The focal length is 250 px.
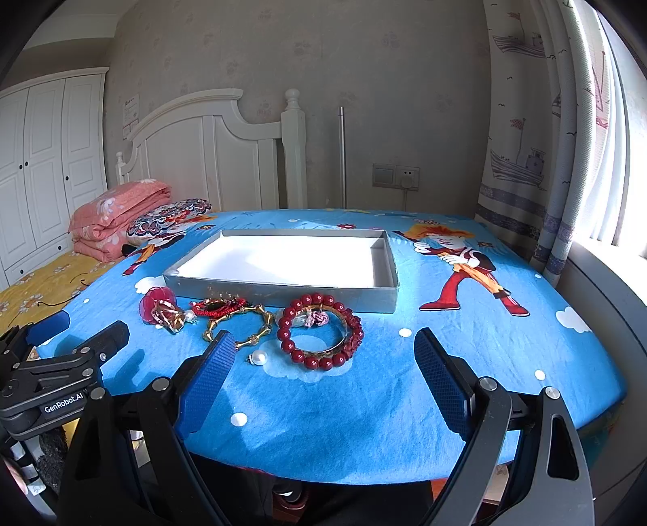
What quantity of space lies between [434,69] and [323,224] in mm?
745

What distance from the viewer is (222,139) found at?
0.958m

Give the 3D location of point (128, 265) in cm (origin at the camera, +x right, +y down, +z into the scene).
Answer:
(-39.8, -0.5, 39.0)

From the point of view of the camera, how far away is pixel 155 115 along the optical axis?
0.972 m

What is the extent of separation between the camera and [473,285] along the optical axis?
0.982ft

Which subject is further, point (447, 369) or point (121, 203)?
point (121, 203)

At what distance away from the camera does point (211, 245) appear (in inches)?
15.74

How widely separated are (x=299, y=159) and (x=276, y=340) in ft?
2.693

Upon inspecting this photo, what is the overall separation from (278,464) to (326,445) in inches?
1.35

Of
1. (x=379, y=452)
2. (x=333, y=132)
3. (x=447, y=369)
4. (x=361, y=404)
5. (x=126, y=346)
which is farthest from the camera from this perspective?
(x=333, y=132)

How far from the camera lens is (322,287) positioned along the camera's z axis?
0.250 meters

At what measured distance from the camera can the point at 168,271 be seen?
0.951 ft

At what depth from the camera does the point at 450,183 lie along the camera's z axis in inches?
31.50

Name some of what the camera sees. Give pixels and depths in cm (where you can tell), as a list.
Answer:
- curtain [538,162]
- shallow grey box [283,292]: 26.0 cm
- blue cartoon tablecloth [364,397]: 16.9 cm
- red cord bracelet [220,310]
- dark red bead bracelet [320,336]
- pearl pendant [259,357]: 19.6 cm

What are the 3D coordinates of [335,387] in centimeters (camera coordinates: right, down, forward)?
(0.8, 9.3, 17.9)

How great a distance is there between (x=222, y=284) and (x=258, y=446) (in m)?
0.184

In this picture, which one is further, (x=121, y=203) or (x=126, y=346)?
(x=121, y=203)

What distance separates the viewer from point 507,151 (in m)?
0.445
